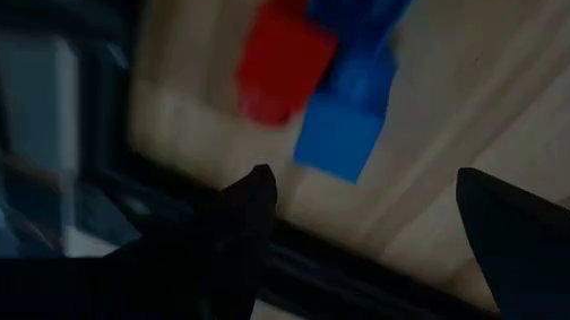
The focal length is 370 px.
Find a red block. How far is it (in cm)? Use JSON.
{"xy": [282, 54], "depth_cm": 13.4}
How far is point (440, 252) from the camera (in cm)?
23.0
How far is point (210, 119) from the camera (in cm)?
20.2
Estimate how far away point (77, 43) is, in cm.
15.0
